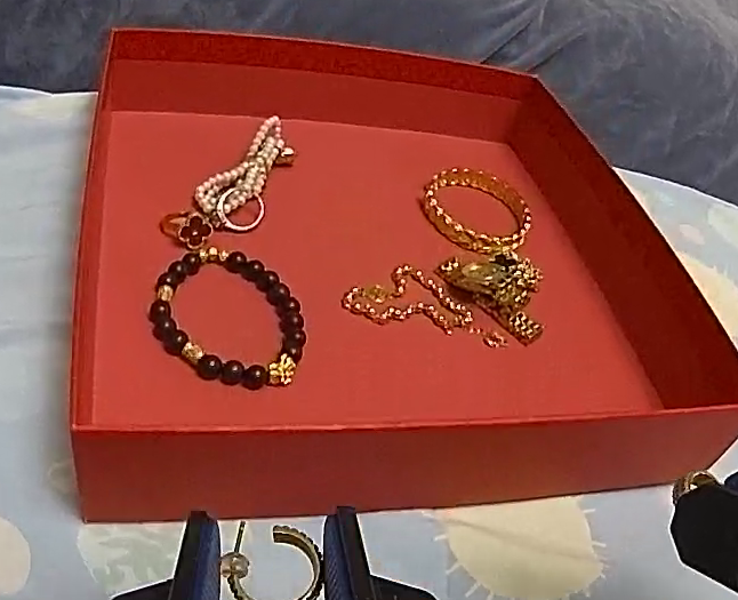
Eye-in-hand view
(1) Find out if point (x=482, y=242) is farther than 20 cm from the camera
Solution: yep
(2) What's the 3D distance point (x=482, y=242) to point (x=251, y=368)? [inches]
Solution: 5.6 in
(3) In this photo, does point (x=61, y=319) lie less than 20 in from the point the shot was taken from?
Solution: yep
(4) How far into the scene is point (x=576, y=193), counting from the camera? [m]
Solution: 0.362 m
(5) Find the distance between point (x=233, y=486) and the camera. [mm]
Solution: 190 mm
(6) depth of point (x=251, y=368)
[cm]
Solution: 24.3 cm
